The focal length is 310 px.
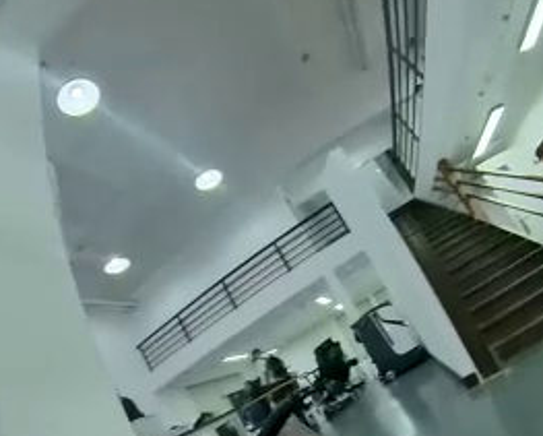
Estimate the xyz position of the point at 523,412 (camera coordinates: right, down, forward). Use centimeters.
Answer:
(109.0, 76.0, 87.9)

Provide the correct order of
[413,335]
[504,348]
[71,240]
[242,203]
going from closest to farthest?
[504,348], [413,335], [71,240], [242,203]

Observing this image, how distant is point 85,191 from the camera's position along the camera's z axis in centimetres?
551.9

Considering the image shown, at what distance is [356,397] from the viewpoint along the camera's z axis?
3685 millimetres

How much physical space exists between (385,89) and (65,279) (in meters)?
7.388

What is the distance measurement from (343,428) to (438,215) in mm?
3422

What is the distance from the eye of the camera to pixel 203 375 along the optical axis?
692.4 centimetres

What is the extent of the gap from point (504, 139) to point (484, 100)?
1.012 meters

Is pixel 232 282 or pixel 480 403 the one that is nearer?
pixel 480 403

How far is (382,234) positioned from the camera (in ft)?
6.901

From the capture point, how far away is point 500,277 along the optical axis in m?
2.288

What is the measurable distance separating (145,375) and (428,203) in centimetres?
699.5

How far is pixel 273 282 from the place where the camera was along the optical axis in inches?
247.29

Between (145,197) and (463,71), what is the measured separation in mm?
5579

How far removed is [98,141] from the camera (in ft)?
16.838

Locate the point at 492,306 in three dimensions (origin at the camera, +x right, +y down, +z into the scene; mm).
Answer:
(1764, 599, 2047)

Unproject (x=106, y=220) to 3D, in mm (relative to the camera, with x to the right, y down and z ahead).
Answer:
(-3196, -111, 6139)

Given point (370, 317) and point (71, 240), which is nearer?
point (370, 317)

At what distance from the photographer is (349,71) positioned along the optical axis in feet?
21.118

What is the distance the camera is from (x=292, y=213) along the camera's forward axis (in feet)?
22.745

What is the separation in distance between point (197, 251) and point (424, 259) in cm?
619.2

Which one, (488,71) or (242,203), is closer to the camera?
(488,71)

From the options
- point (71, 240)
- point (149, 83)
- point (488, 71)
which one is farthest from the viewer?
point (71, 240)
